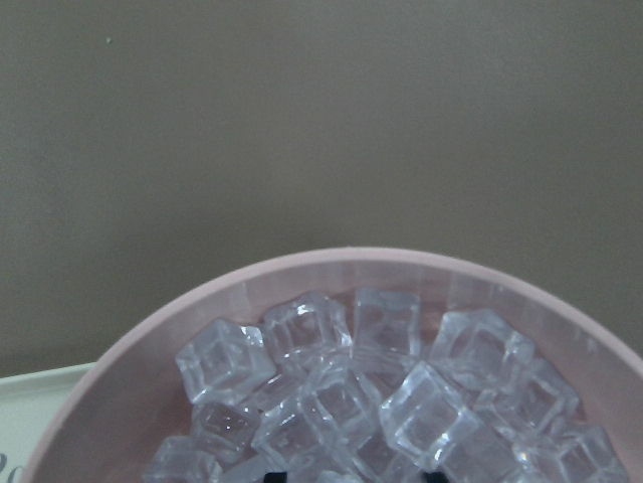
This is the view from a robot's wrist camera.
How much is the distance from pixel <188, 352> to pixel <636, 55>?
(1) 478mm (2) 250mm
(2)
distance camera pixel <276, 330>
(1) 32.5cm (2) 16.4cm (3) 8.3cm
(2)
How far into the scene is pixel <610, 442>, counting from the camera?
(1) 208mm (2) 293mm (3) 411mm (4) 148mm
(4)
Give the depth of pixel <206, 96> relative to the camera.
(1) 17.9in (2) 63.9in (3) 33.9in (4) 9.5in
(4)
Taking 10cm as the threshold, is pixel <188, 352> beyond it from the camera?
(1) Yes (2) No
(1)
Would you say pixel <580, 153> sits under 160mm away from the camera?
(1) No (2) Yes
(1)
